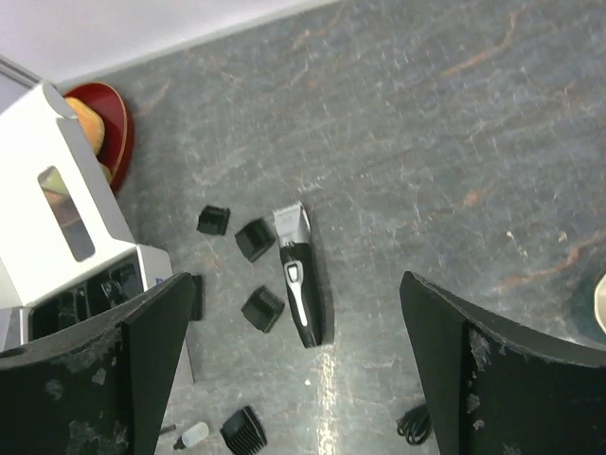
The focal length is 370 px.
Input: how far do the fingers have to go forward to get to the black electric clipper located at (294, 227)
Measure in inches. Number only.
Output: 8.8
